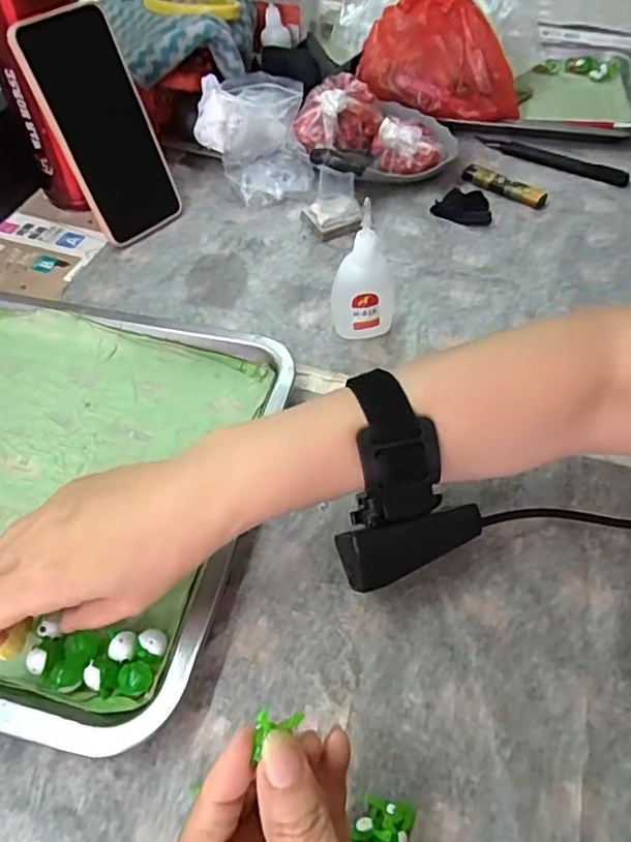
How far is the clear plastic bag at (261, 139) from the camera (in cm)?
53.9
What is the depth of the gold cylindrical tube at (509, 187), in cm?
53.8
